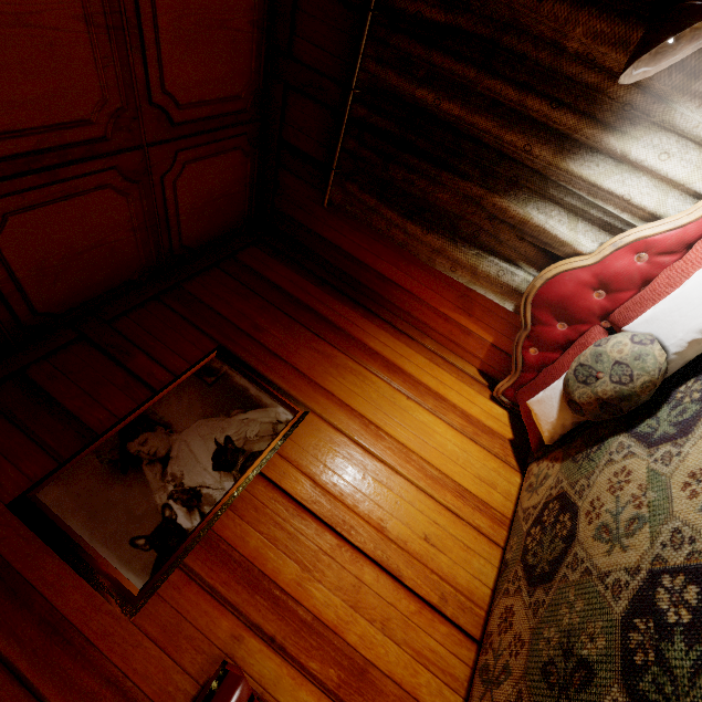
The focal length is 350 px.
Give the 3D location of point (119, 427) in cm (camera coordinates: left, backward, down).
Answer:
(103, -158, 34)

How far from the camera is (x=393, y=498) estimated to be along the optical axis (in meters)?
1.74

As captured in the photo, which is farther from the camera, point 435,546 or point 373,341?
point 373,341

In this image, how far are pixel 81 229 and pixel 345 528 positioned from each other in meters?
1.82

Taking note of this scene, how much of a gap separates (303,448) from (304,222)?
1.58 metres

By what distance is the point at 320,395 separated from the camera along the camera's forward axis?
6.52ft

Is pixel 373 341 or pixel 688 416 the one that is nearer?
pixel 688 416

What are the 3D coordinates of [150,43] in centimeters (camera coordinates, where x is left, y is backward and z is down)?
(80, -143, -124)

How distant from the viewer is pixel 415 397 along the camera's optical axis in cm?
216

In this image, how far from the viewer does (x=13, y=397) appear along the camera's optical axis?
156 centimetres

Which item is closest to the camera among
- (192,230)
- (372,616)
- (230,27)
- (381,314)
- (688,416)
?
(688,416)

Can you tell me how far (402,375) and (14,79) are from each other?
207cm

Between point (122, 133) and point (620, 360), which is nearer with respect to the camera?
point (620, 360)

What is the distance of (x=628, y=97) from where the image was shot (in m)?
1.30

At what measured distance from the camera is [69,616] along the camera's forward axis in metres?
1.19

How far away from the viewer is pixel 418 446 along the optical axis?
1.96 meters

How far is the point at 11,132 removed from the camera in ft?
4.01

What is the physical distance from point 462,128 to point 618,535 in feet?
5.53

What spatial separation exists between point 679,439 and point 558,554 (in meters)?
0.57

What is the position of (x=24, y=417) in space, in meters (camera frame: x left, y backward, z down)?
(1.40, -1.52, 0.29)

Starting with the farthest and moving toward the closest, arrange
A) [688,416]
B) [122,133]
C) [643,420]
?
[122,133], [643,420], [688,416]

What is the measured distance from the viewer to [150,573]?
131cm

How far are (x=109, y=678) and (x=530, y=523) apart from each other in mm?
1670
